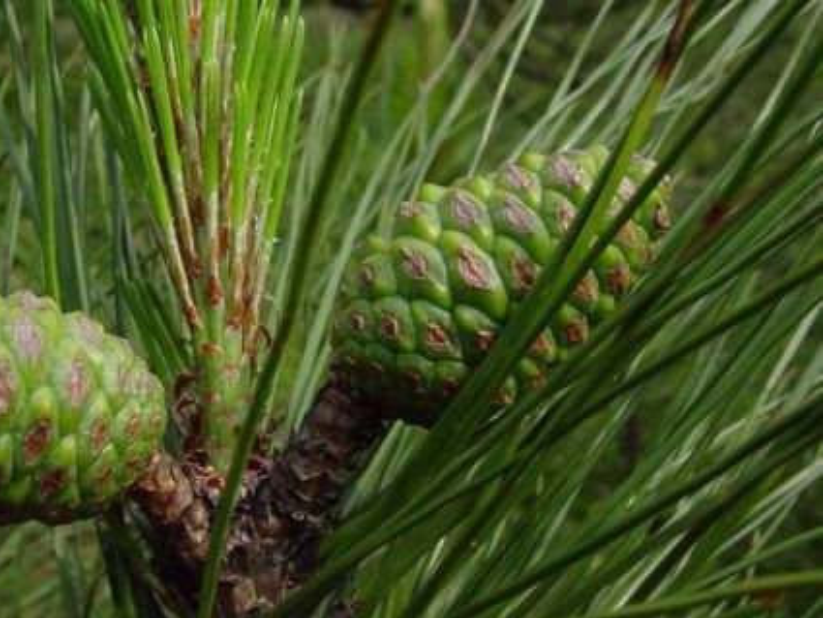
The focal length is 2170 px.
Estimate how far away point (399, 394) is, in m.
0.31
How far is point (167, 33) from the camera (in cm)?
33.3
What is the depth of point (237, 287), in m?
0.34
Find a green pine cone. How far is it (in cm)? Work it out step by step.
Position in the image: (481, 279)
Endpoints: (337, 365), (651, 167)
Apparent size = √((651 - 337)² + (365 - 167)²) = 371 px
True size ≈ 5.3 cm
Distance = focal length · true size / apparent size = 2170 · 5.3 / 371 = 31.0 cm
